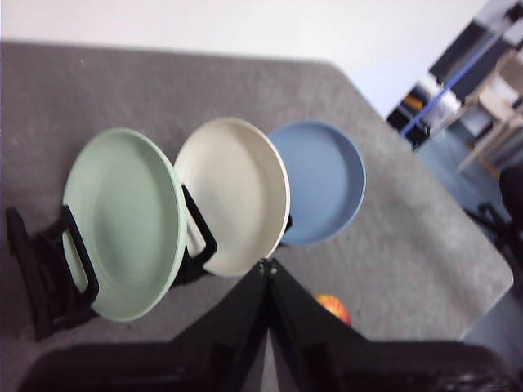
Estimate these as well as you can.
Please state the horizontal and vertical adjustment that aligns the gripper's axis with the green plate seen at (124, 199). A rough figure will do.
left: 16cm, then down: 7cm

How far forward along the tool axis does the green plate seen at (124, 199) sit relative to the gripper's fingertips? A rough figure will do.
about 27cm

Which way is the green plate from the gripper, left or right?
left

